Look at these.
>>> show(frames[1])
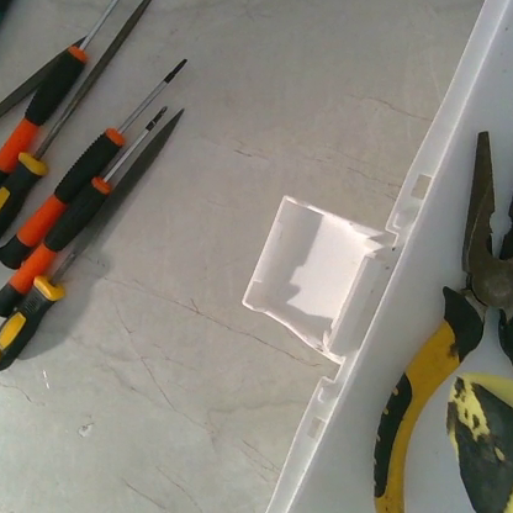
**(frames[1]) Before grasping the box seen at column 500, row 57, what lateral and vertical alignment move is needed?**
12.1 cm right, 4.5 cm up

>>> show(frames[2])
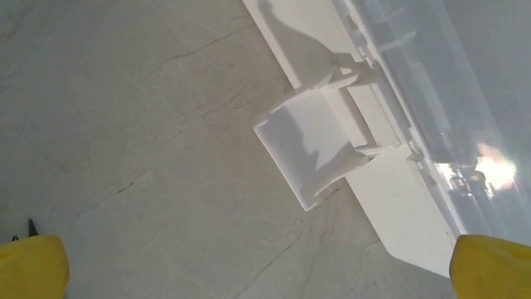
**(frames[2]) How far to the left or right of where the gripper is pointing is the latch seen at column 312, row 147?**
2.6 cm right

